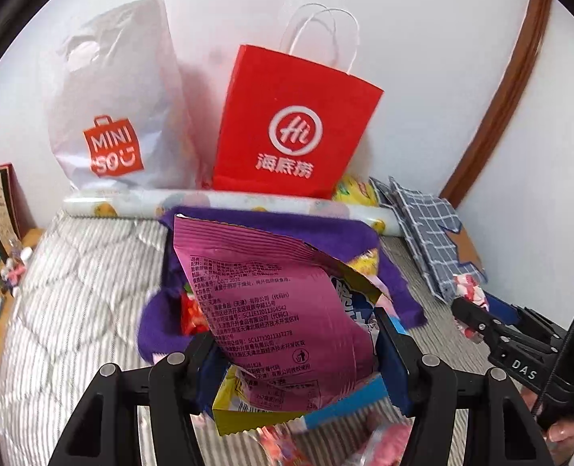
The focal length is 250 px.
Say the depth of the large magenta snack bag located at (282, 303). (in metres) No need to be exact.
0.08 m.
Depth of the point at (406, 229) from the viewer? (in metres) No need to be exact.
0.48 m.
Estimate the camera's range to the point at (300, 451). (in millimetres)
157 mm.
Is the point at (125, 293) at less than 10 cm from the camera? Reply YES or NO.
NO.
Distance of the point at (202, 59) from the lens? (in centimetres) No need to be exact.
34 cm.
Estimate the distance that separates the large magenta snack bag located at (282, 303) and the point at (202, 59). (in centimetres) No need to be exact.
44 cm.
